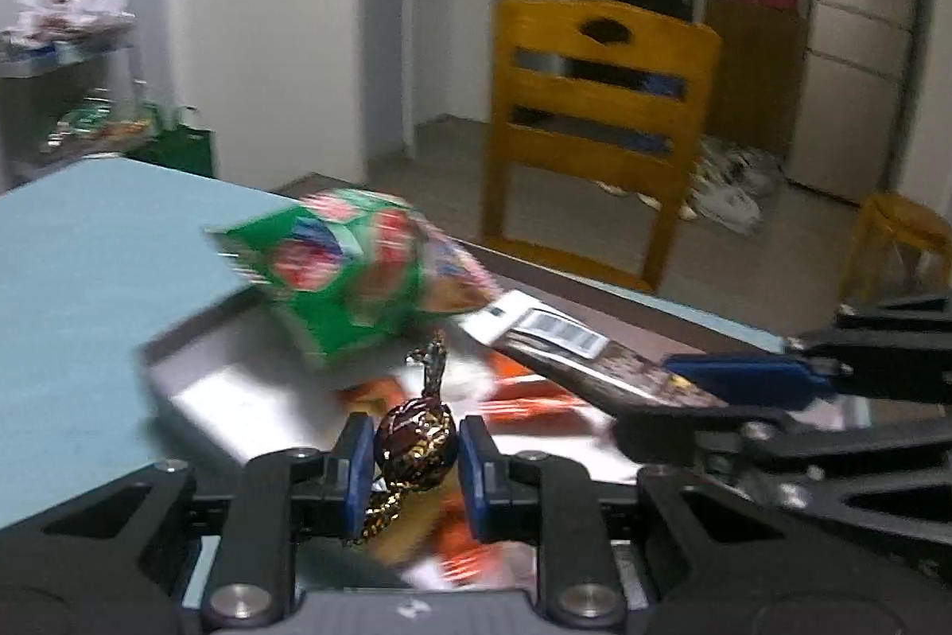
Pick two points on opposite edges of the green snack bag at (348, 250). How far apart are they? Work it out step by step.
Physical size ≈ 8.7 cm
Edges: (325, 190), (384, 342)
Size in pixels = √((384 − 325)² + (342 − 190)²) = 163 px
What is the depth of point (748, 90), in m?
2.971
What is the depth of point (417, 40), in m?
2.870
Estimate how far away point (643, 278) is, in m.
1.089
